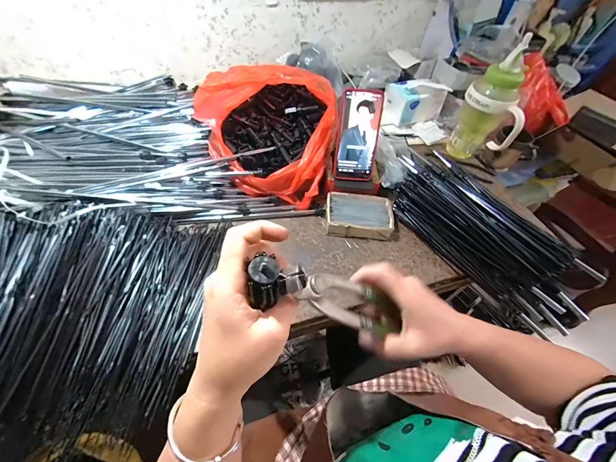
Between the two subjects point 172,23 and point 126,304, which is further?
point 172,23

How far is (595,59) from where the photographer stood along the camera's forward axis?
36.10 inches

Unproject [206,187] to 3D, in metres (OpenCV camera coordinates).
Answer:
(-0.201, -0.087, 0.558)

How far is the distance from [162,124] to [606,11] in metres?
1.54

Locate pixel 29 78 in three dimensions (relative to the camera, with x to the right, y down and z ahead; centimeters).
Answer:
(-61.4, -33.7, 61.9)

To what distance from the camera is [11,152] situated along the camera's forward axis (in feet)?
1.67

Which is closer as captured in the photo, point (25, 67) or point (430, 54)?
point (25, 67)

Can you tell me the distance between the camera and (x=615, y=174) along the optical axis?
775mm

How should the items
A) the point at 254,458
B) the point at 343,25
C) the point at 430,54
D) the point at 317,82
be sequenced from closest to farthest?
the point at 254,458, the point at 317,82, the point at 343,25, the point at 430,54

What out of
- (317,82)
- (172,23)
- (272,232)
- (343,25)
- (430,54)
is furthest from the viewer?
(430,54)

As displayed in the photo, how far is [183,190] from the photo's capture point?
542 millimetres

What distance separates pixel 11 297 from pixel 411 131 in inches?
34.68

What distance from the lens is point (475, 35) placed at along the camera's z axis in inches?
30.91

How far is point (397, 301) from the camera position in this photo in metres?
0.28

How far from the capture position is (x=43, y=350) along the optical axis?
35.1 cm

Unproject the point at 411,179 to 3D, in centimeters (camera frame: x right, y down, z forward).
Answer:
(22.1, -10.9, 59.7)

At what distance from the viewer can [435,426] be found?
250 mm

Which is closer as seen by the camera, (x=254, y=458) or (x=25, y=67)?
(x=254, y=458)

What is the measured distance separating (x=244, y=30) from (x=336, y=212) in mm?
520

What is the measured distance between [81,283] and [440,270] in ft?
1.91

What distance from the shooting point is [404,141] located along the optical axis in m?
0.76

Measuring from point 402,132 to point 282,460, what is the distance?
0.78 metres

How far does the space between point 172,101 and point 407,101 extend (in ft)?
1.91
